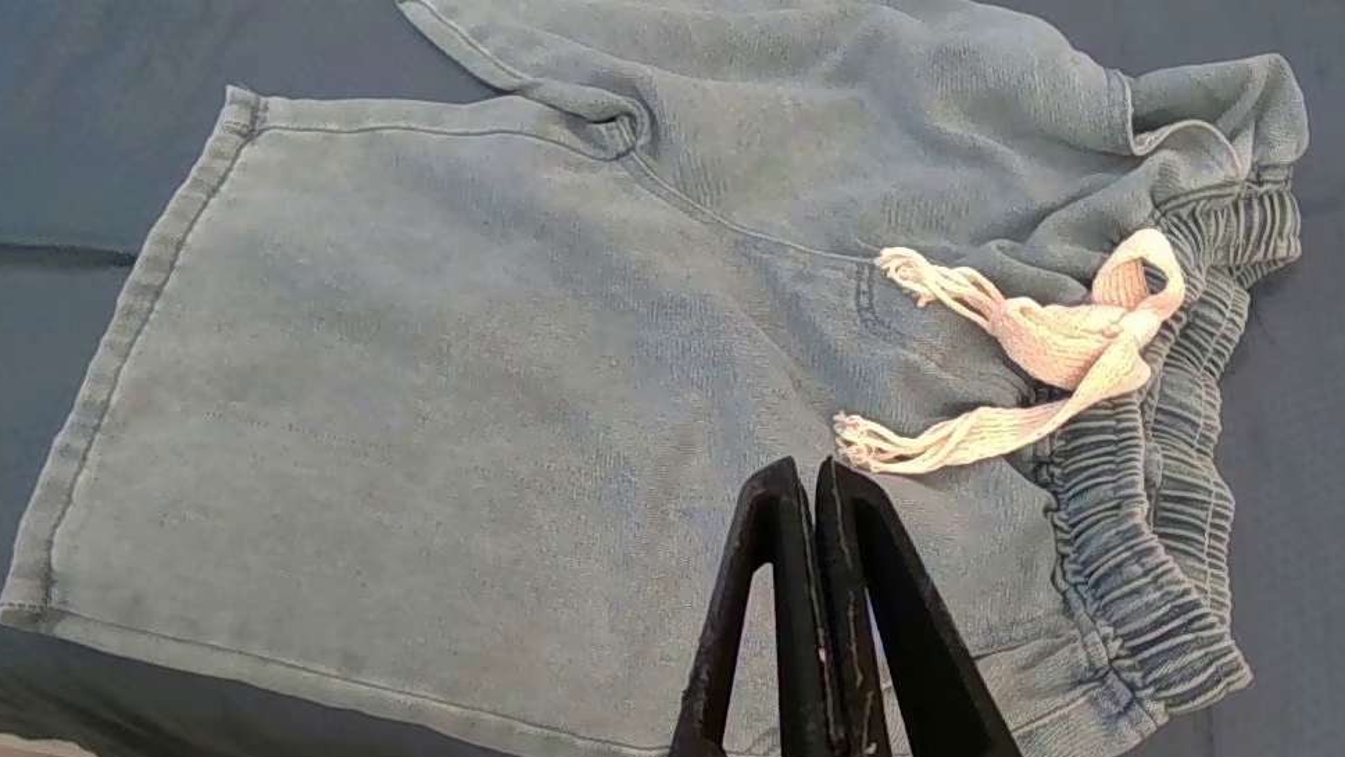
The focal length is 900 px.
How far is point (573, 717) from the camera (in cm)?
32.0
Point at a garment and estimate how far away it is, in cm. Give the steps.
Position in the image: (498, 314)
Endpoints: (117, 309), (1215, 438)
Size in pixels = √((1215 - 117)² + (438 - 309)²) = 1106 px
True size ≈ 43.9 cm
Depth = focal length · true size / size in pixels = 900 · 43.9 / 1106 = 35.7 cm
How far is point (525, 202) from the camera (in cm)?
37.7
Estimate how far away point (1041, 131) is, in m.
0.39
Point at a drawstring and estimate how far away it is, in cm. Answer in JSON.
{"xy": [1073, 345], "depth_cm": 32.7}
